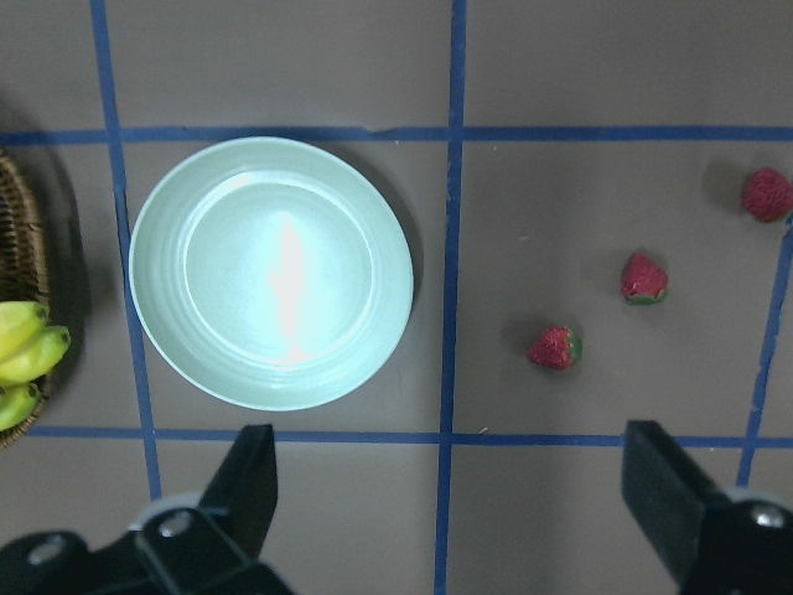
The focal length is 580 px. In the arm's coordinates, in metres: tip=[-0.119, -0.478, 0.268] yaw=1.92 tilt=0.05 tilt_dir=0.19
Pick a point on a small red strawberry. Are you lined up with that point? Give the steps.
Small red strawberry: at (558, 350)
Where the gripper would land: (433, 255)
Offset right in the image ≈ 0.088 m
Offset up in the image ≈ -0.065 m
Image right, in the arm's axes = (cos(yaw), sin(yaw)) = (cos(1.92), sin(1.92)) = (-0.342, 0.940)
Image up, in the arm's axes = (-sin(yaw), cos(yaw)) = (-0.940, -0.342)
Move = offset right × image right + offset up × image up = 0.088 × (-0.342, 0.940) + (-0.065) × (-0.940, -0.342) = (0.031, 0.105) m
Goal = tip + move = (-0.119, -0.478) + (0.031, 0.105) = (-0.088, -0.373) m
Length of the move = √(0.031² + 0.105²) = 0.109 m
Lined up (within 0.02 m)? 0.109 ≥ 0.02, so no
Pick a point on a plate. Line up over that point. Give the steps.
Plate: at (270, 272)
Where the gripper would land: (433, 255)
Offset right in the image ≈ -0.119 m
Offset up in the image ≈ -0.010 m
Image right, in the arm's axes = (cos(yaw), sin(yaw)) = (cos(1.92), sin(1.92)) = (-0.342, 0.940)
Image up, in the arm's axes = (-sin(yaw), cos(yaw)) = (-0.940, -0.342)
Move = offset right × image right + offset up × image up = -0.119 × (-0.342, 0.940) + (-0.010) × (-0.940, -0.342) = (0.050, -0.108) m
Goal = tip + move = (-0.119, -0.478) + (0.050, -0.108) = (-0.069, -0.586) m
Length of the move = √(0.050² + (-0.108)²) = 0.119 m
Lined up before the move (within 0.02 m)? 0.119 ≥ 0.02, so no
